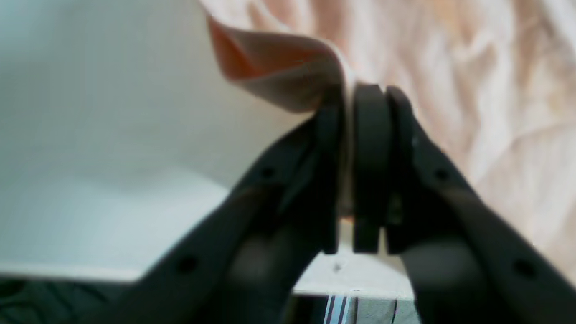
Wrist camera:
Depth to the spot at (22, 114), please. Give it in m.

0.129 meters or so.

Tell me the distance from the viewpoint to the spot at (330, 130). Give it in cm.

I'd say 9.5 centimeters.

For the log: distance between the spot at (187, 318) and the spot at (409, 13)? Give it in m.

Approximately 0.137 meters.

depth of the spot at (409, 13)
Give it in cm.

Estimated at 14.8 centimeters.

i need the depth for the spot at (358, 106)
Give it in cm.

Approximately 9.6 centimeters.

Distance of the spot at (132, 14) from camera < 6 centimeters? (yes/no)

no

